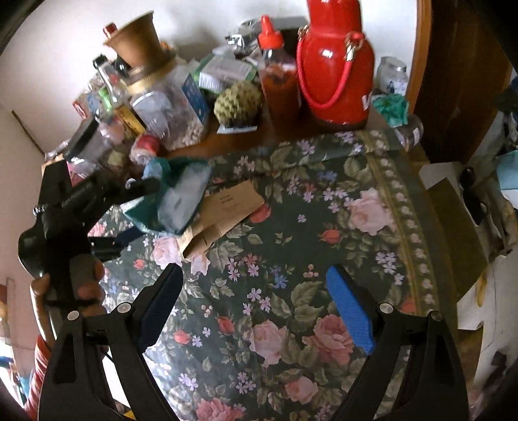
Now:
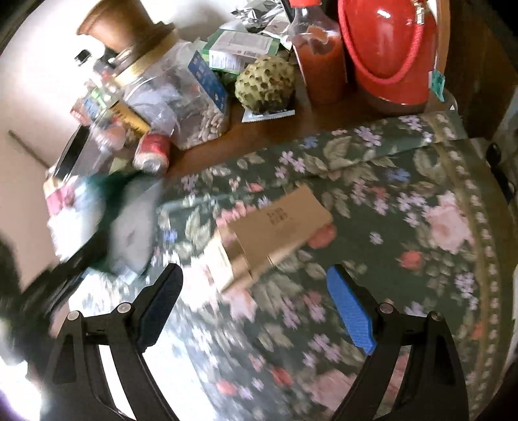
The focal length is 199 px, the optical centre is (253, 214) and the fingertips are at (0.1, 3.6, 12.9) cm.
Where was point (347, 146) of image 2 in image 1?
[288, 153]
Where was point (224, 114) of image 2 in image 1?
[204, 125]
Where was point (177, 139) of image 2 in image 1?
[166, 141]
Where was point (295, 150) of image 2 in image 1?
[250, 155]
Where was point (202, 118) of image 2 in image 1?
[187, 127]
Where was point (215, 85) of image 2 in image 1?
[200, 102]
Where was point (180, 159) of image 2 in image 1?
[166, 157]
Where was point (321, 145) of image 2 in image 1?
[270, 152]
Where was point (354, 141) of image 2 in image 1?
[294, 150]
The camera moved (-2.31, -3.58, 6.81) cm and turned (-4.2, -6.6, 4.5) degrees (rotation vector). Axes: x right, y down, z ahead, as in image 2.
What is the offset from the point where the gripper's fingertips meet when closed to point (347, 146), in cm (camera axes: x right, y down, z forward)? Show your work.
In image 1: (288, 153)
Lens distortion: too large to triangulate
Estimated depth ≈ 16.3 cm
Right of the camera ≈ 8.7 cm
Down from the camera ≈ -6.4 cm
From the fingertips = (right, down, depth) - fingertips = (8.7, -6.4, 16.3) - (0.1, 3.6, 12.9) = (8.6, -10.0, 3.4) cm
Between the fingers? no
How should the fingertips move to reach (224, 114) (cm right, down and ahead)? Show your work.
In image 1: (204, 125)
Lens distortion: too large to triangulate
Estimated depth ≈ 23.8 cm
Right of the camera ≈ -3.9 cm
Down from the camera ≈ -13.3 cm
From the fingertips = (right, down, depth) - fingertips = (-3.9, -13.3, 23.8) - (0.1, 3.6, 12.9) = (-4.0, -16.9, 10.9) cm
Between the fingers? no
